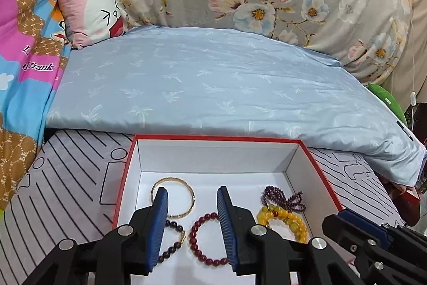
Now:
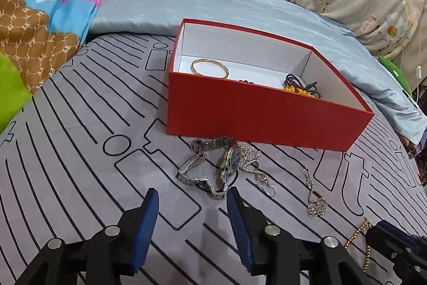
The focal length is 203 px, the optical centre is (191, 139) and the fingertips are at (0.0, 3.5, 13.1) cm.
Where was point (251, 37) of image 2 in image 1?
[222, 145]
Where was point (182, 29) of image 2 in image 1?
[135, 146]
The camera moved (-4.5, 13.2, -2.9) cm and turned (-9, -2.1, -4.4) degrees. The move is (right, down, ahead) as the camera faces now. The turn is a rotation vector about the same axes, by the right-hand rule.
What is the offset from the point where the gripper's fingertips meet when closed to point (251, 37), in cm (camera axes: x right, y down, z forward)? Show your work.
Same point in image 1: (222, 145)
Lens distortion: too large to triangulate
Estimated depth ≈ 28.0 cm
Right of the camera ≈ 9.4 cm
Down from the camera ≈ -16.0 cm
From the fingertips = (right, down, depth) - fingertips = (9.4, -16.0, 28.0) - (0.0, 3.5, 13.1) = (9.4, -19.5, 14.9) cm
Between the fingers? no
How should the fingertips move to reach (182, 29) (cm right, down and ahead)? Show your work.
Same point in image 1: (135, 146)
Lens distortion: too large to triangulate
Estimated depth ≈ 25.3 cm
Right of the camera ≈ -1.3 cm
Down from the camera ≈ -15.2 cm
From the fingertips = (right, down, depth) - fingertips = (-1.3, -15.2, 25.3) - (0.0, 3.5, 13.1) = (-1.3, -18.7, 12.2) cm
Between the fingers? no
